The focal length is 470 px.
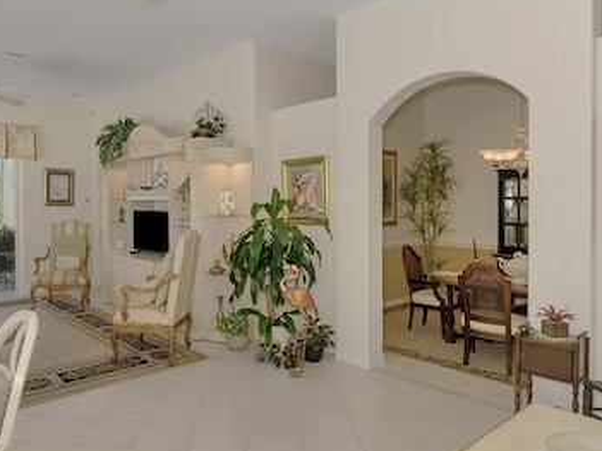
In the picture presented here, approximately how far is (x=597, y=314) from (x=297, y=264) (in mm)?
1979

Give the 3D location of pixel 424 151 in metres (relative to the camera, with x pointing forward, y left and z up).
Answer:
(7.01, -1.63, 1.05)

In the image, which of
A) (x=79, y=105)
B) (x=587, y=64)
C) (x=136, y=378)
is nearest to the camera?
(x=587, y=64)

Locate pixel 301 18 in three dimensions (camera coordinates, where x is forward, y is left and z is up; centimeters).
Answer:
(415, 3, 184)

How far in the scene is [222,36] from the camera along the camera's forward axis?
14.7 ft

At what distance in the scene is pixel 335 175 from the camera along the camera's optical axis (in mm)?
4396

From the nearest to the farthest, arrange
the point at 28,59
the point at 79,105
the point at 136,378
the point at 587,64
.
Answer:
1. the point at 587,64
2. the point at 136,378
3. the point at 28,59
4. the point at 79,105

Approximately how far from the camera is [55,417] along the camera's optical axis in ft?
9.54

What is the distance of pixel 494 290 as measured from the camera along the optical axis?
164 inches

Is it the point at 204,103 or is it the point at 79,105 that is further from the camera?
the point at 79,105

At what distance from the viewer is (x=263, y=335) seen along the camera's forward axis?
13.6 feet

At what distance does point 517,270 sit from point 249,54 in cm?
334

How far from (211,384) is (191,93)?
11.0 ft

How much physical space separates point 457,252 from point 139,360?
4651 mm

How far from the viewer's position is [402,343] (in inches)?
198

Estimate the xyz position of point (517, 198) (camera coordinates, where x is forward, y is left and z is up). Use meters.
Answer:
(6.60, -2.63, 0.37)

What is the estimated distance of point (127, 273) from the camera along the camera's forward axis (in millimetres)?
5726

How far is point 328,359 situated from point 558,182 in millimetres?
2289

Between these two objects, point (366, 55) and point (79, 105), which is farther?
point (79, 105)

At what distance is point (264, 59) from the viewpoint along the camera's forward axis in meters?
4.77

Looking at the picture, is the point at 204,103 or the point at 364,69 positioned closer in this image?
the point at 364,69

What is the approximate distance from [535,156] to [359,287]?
5.35 ft

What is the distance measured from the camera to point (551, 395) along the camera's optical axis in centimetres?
343
